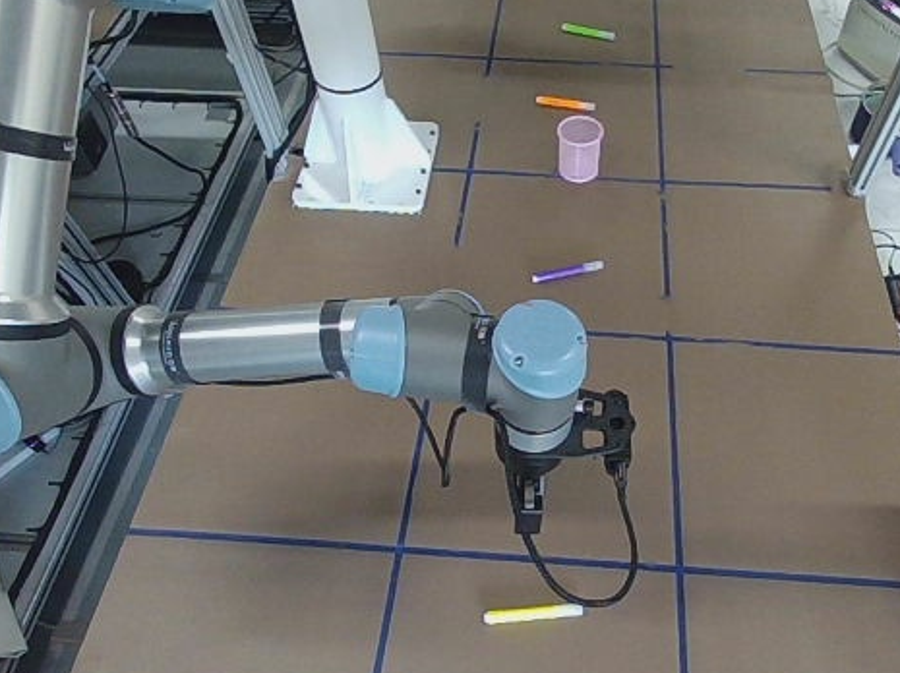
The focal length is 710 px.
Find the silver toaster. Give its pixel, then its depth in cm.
(881, 10), 177.2 cm
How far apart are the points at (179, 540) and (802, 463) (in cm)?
93.5
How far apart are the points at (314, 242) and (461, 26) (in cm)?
77.9
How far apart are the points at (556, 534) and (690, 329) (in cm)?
44.5
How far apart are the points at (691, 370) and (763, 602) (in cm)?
38.4
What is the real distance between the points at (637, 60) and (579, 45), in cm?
15.7
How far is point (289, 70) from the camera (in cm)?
134.2
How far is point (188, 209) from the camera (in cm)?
244.2
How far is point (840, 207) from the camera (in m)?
1.424
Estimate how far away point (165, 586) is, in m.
0.996
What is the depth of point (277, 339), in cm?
71.0
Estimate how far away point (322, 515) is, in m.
1.055
